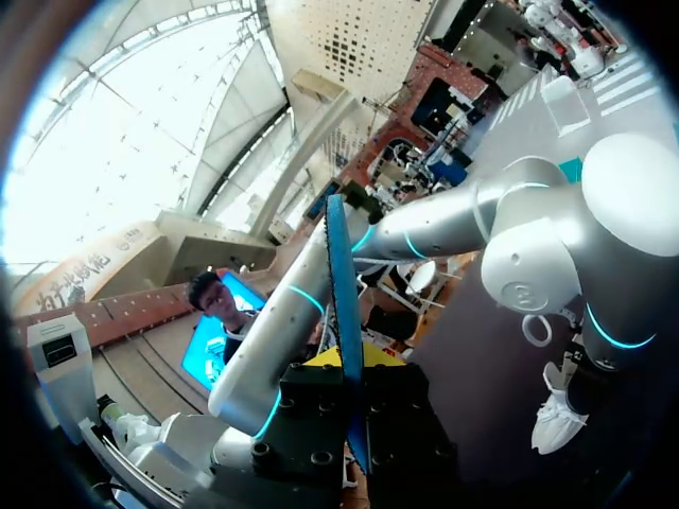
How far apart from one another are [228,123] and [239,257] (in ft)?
13.875

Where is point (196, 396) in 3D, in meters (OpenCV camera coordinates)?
(-1.902, 1.626, 1.797)

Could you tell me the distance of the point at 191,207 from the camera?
5.275 meters

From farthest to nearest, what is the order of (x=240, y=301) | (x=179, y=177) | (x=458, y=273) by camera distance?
(x=179, y=177) > (x=458, y=273) > (x=240, y=301)

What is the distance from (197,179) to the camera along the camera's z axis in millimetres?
4993

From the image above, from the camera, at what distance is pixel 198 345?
4.368 feet

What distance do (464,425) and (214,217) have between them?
775.4 cm

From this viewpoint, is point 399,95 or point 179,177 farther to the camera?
point 399,95

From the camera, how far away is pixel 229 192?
6.236 meters

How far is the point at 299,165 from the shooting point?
22.631 ft

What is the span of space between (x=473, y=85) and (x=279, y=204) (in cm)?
737.1

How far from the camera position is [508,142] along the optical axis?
9.397 ft

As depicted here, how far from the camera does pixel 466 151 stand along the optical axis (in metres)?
4.809

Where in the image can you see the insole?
(345,298)

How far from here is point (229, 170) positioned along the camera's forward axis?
588.7cm

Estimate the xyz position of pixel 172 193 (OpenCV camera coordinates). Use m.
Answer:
(-4.987, -1.831, 4.365)

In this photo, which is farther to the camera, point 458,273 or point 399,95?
point 399,95

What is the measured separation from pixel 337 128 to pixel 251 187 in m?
3.600
